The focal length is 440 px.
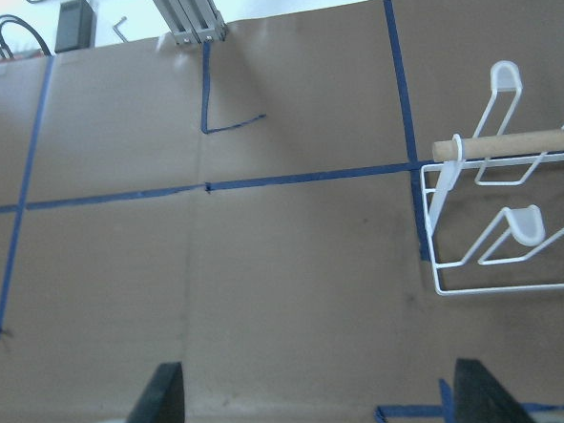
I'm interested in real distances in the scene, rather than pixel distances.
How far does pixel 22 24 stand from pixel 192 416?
0.658m

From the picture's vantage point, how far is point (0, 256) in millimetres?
549

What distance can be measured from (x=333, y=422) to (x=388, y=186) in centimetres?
23.9

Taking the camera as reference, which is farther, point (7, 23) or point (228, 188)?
point (7, 23)

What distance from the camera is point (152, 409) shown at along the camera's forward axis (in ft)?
0.380

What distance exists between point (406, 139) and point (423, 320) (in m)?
0.194

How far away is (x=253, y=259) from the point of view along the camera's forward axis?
0.478 metres

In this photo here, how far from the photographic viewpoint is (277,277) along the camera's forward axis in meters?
0.465

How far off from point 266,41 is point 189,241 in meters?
0.278

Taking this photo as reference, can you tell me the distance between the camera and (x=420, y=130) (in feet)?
1.601

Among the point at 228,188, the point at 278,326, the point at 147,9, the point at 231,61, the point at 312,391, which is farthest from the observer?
the point at 147,9

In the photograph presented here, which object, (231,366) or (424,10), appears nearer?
(231,366)

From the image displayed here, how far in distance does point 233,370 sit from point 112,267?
0.612 ft

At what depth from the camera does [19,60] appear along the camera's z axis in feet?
2.183

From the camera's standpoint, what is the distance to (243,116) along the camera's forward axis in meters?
0.544

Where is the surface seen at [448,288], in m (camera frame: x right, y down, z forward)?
(0.159, 0.074, 0.425)

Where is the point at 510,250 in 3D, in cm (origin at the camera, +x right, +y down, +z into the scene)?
(21.8, 3.7, 42.4)

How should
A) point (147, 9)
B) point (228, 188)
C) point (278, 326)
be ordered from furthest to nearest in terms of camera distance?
point (147, 9) > point (228, 188) > point (278, 326)

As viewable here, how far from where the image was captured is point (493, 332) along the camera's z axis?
0.404 m

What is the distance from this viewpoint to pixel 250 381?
435mm

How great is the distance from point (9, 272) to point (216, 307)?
0.273 meters

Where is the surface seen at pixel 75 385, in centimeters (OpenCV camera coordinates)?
(-21.9, 18.5, 47.2)

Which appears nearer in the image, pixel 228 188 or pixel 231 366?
pixel 231 366
